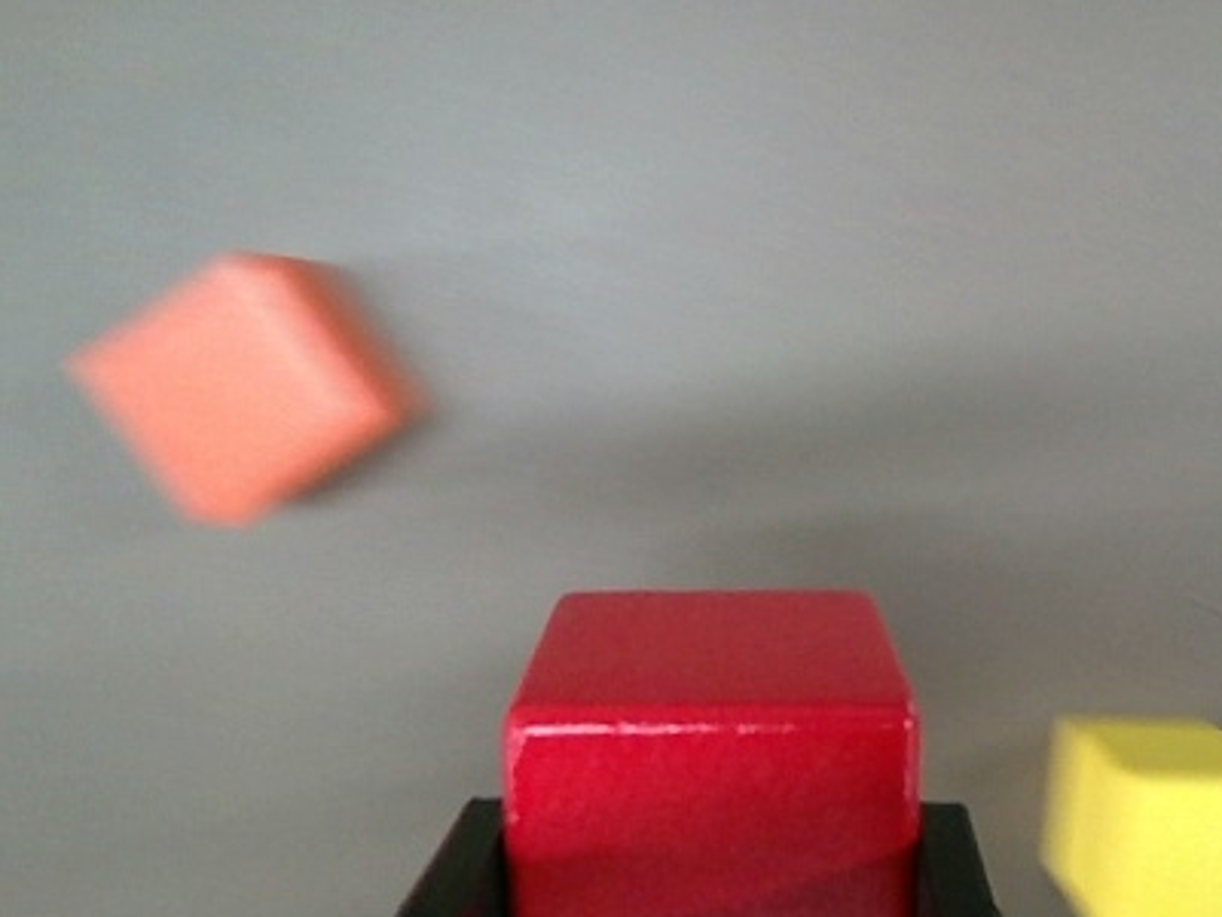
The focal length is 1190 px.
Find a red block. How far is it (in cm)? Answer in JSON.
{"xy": [716, 832], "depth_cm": 14.5}
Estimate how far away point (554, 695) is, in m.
0.15
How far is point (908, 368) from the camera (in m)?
0.35
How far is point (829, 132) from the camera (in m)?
0.35
